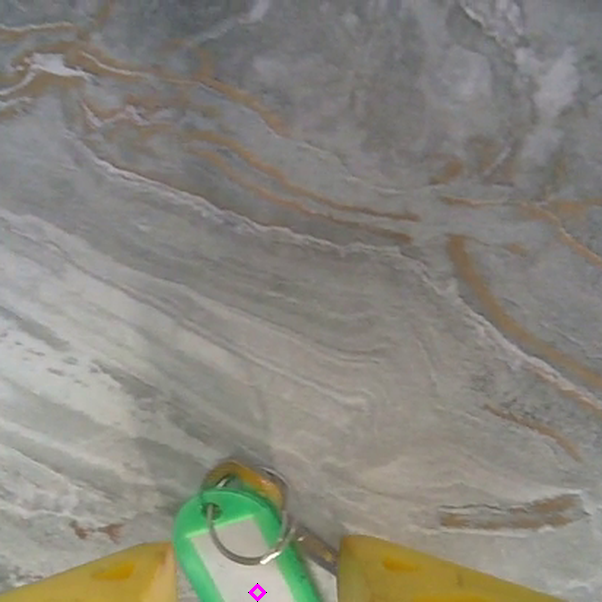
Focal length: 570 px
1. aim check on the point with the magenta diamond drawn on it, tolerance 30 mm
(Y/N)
Y
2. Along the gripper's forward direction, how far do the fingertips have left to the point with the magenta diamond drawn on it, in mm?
approximately 11 mm
